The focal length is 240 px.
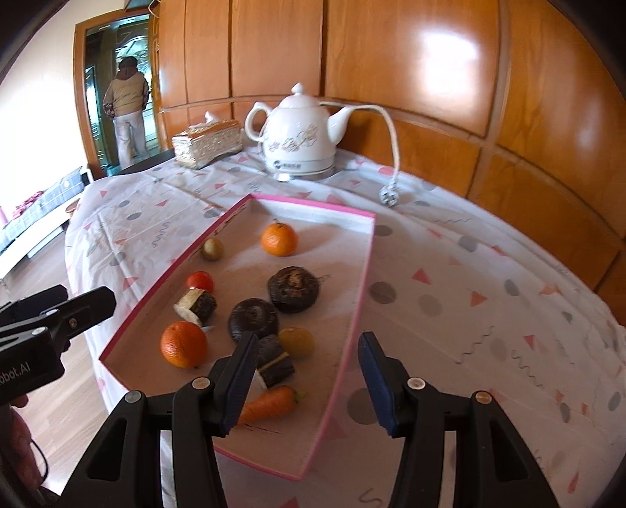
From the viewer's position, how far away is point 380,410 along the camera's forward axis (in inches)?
2.89

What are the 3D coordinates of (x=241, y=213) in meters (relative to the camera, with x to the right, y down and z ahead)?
(-0.093, -0.083, 0.325)

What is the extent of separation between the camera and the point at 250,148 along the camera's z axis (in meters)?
0.603

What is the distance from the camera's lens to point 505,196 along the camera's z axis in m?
0.319

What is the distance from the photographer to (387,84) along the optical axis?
347 mm

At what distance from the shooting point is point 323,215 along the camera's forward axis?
1.050 feet

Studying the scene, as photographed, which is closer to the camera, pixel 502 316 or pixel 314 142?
pixel 502 316

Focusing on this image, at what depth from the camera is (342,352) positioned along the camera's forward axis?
18.9 cm

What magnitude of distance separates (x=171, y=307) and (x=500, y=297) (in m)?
0.395

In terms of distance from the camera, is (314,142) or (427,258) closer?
(427,258)

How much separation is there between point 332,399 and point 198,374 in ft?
0.356

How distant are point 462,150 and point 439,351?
1.216 feet

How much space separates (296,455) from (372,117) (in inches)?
21.70

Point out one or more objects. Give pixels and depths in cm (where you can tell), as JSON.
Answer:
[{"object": "yellow fruit", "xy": [296, 342], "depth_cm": 17.5}, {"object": "pink-rimmed tray", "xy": [354, 301]}, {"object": "carrot", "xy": [270, 403], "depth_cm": 14.1}]

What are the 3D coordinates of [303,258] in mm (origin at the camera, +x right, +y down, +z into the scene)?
(-5, -16, 272)

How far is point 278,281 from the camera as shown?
21.4 cm

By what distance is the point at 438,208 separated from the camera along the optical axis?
0.382m

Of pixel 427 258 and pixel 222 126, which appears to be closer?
pixel 427 258
